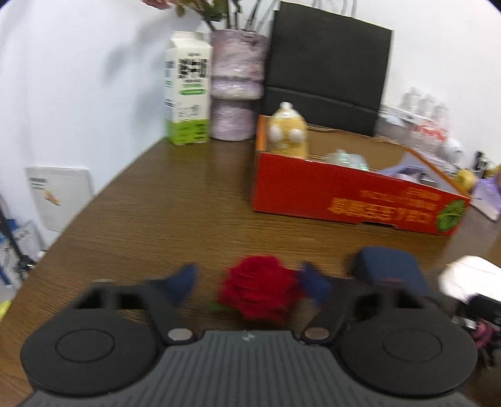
**Question:** Ignoring how they appear in the image, which is smaller: the milk carton @ x=188, y=55 or the red fabric rose?
**Answer:** the red fabric rose

**Question:** From the camera's view, to reach the milk carton @ x=188, y=55, which way must the yellow plush toy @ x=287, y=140 travel horizontally?
**Answer:** left

**Question:** The red fabric rose is where the red cardboard box @ x=313, y=188 needs to go. Does it have to move closer to the camera or farther from the camera?
**Answer:** closer

**Question:** The milk carton @ x=188, y=55 stays where it is. Does the black paper bag @ x=327, y=62 need to be moved left or right to reach it?
**Answer:** left

**Question:** Imagine someone sliding the red cardboard box @ x=313, y=188 over to the milk carton @ x=188, y=55. Right or left, in the image?
**Answer:** left

**Question:** To get to the red cardboard box @ x=313, y=188, what vertical direction in the photo does the black paper bag @ x=327, y=62 need to move in?
**Answer:** down

